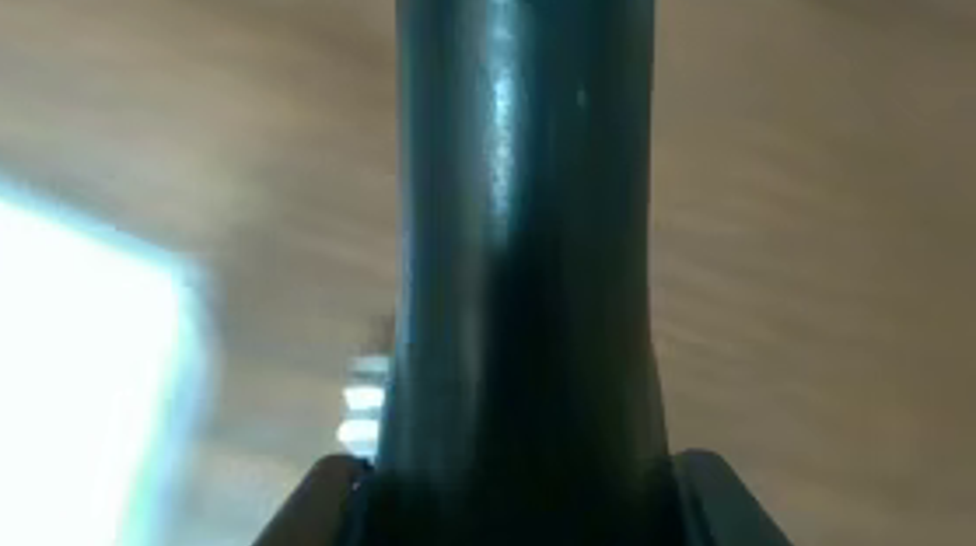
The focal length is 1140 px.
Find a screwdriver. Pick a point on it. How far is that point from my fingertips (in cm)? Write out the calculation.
Where the fingertips would meet: at (494, 545), depth ≈ 9.5 cm
Screwdriver: at (519, 502), depth ≈ 8.1 cm
Forward = object depth - fingertip depth = 8.1 - 9.5 = -1.4 cm
Right of the fingertips ≈ 0.2 cm
Down from the fingertips ≈ -0.8 cm
Straight-line distance = √(forward² + right² + down²) = √((-1.4)² + 0.2² + (-0.8)²) = 1.6 cm
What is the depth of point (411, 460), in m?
0.09
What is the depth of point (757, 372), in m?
0.32
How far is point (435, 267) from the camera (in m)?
0.08
